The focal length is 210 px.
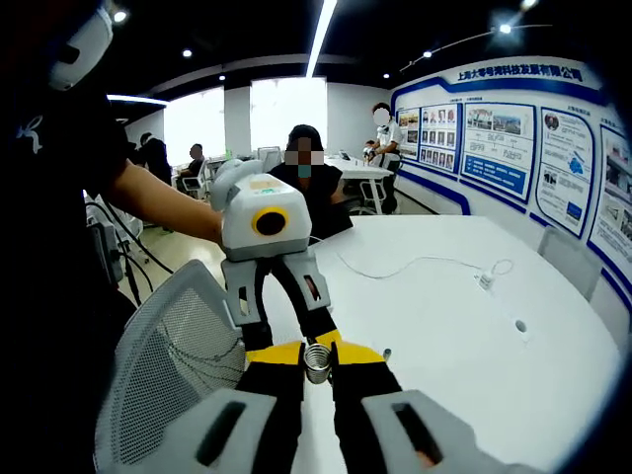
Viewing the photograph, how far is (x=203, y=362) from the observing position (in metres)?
0.256

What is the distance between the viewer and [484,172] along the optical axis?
187.8 centimetres

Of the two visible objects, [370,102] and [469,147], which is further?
[370,102]

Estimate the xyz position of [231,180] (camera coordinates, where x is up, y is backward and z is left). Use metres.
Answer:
(0.053, -0.154, 0.072)

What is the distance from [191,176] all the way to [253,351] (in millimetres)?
3935

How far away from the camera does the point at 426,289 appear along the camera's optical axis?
0.449 metres

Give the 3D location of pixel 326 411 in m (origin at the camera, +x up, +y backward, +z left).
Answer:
(-0.232, -0.222, -0.010)

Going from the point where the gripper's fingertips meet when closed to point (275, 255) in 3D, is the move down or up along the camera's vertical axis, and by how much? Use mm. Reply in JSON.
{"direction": "up", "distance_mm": 52}

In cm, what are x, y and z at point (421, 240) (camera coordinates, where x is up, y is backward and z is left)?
(1.5, -67.9, -36.0)

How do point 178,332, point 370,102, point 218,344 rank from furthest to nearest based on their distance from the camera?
1. point 370,102
2. point 218,344
3. point 178,332

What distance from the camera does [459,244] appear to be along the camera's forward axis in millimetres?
651

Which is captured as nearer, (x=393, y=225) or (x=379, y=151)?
(x=393, y=225)

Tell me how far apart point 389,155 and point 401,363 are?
103.73 inches

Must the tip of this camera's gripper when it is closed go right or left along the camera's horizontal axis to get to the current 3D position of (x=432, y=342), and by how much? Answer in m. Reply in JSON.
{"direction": "right", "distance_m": 0.205}

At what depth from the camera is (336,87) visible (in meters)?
3.735

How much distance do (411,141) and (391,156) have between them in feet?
5.526

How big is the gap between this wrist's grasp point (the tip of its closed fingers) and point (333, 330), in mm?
32

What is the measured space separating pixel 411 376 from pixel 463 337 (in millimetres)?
151

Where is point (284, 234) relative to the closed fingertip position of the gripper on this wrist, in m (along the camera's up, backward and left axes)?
(0.070, -0.042, 0.032)

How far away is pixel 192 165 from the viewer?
3095 mm

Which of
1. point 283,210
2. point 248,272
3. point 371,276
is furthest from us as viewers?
point 371,276

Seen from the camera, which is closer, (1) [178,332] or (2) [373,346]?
(1) [178,332]

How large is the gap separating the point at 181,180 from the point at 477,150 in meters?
4.648

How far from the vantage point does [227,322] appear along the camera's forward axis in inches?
13.67

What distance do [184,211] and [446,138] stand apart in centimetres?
346.1

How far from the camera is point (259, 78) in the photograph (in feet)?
11.351

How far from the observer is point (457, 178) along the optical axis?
2.434 metres
